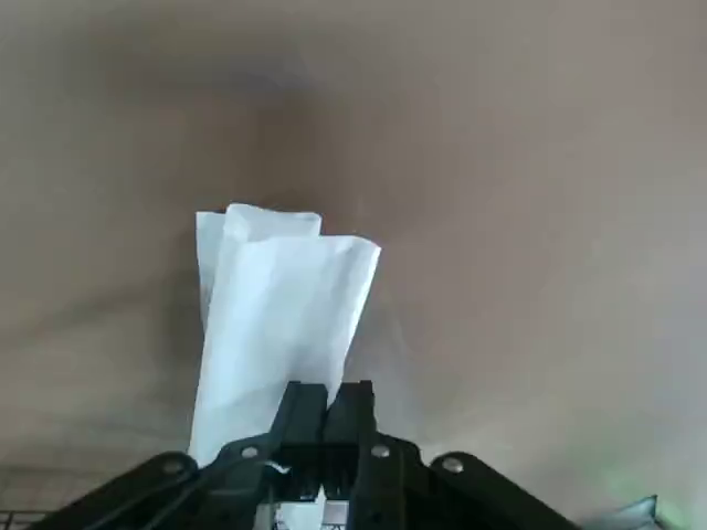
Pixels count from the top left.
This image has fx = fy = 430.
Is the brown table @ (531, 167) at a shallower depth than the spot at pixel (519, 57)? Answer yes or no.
No

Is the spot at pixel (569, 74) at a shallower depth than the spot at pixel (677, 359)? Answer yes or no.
Yes

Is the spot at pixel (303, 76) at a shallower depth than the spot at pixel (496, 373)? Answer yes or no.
Yes

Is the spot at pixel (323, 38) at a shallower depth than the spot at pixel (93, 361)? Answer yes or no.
Yes

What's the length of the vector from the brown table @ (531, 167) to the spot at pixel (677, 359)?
19.2 centimeters

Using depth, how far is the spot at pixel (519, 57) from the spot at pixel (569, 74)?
2.1 centimeters

